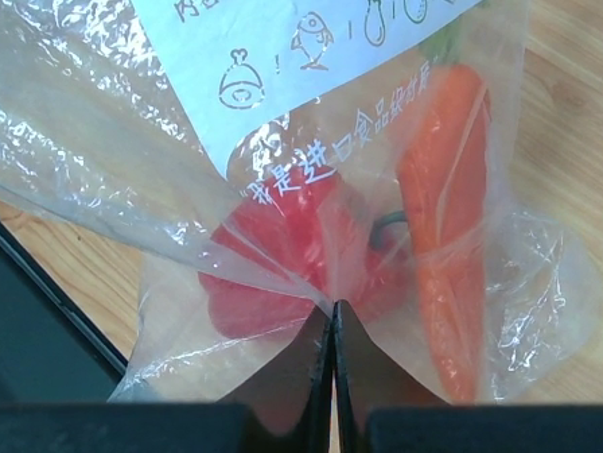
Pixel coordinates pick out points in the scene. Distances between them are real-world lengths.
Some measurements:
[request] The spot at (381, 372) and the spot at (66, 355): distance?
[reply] 266 mm
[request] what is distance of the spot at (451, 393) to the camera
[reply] 217 mm
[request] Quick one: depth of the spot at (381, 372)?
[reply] 90 mm
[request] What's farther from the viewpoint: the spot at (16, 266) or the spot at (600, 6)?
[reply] the spot at (16, 266)
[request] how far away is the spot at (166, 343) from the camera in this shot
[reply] 288 mm
